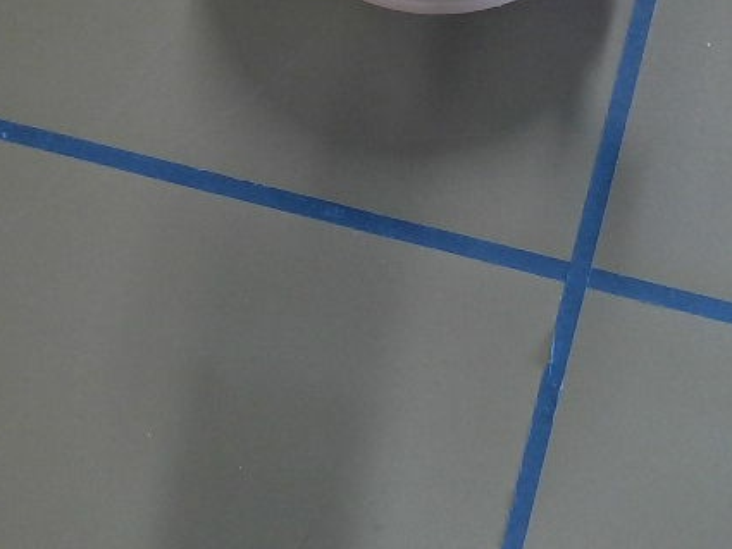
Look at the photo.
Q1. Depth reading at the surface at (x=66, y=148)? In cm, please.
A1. about 39.7 cm

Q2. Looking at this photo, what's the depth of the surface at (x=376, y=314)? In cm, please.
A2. about 38.4 cm

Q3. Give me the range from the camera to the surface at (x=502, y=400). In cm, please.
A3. about 37.8 cm

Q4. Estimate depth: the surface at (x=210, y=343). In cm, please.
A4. about 38.7 cm

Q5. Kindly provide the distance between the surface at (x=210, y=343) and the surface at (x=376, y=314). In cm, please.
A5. about 8.1 cm

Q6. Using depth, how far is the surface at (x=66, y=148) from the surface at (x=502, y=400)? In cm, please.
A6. about 24.6 cm

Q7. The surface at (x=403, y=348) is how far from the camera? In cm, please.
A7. about 38.2 cm

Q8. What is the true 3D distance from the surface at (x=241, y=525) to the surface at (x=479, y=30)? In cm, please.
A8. about 26.6 cm

